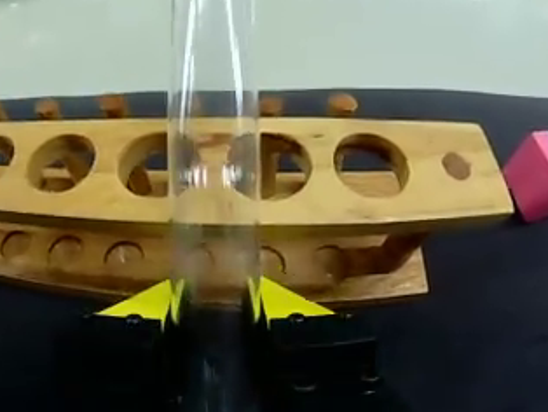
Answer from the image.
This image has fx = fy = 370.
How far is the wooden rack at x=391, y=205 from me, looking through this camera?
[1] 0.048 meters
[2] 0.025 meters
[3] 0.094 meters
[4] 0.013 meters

3

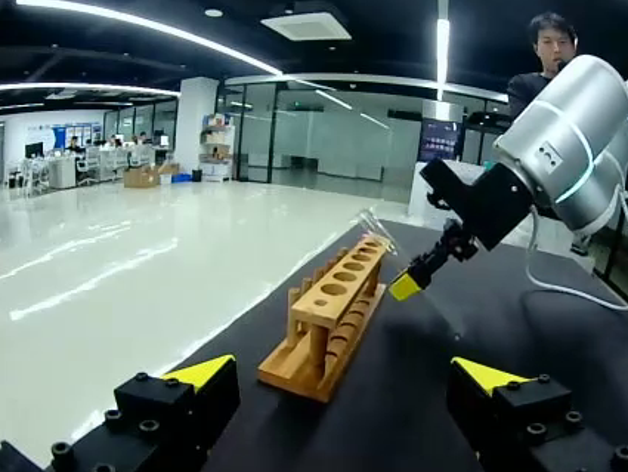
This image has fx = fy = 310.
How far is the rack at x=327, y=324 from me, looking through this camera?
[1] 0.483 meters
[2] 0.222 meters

2

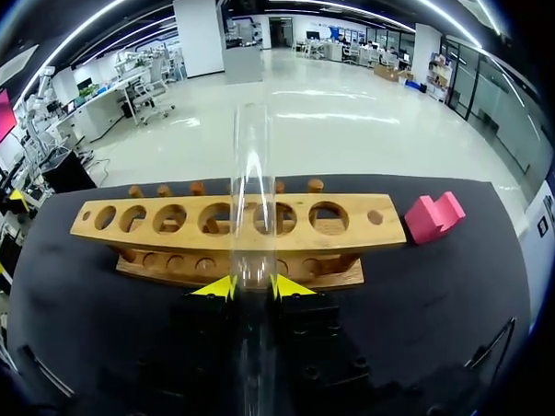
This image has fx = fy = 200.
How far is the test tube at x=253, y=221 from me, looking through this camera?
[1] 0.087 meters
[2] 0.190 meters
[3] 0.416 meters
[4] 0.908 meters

1

